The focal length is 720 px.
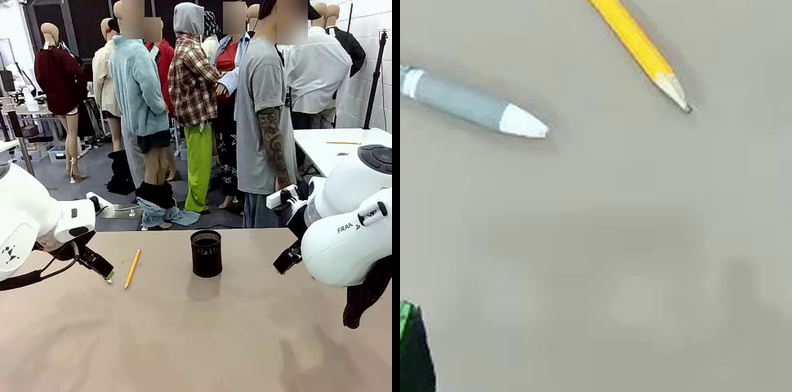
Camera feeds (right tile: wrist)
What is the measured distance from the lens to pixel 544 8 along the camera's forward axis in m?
0.255

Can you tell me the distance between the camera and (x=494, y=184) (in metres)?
0.259

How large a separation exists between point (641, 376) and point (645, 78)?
0.106 metres

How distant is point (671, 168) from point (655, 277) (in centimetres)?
3.8

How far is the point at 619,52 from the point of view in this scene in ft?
0.824

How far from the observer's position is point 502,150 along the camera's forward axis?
0.848 ft

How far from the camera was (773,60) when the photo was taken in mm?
243

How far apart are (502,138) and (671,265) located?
0.075 meters

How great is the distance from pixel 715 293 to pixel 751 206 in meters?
0.033

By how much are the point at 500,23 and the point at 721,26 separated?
0.080 m

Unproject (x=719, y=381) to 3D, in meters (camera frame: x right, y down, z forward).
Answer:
(0.043, 0.066, 0.247)

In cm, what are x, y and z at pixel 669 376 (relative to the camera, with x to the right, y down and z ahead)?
(2.6, 6.4, 25.0)

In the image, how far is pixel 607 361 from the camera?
9.96 inches

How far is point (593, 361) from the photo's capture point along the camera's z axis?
254 mm

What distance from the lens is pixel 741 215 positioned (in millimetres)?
246

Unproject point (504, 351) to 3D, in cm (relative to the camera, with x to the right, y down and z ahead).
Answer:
(-3.3, 5.7, 25.9)

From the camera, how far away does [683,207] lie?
0.248 m

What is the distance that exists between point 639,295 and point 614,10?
10.0 cm
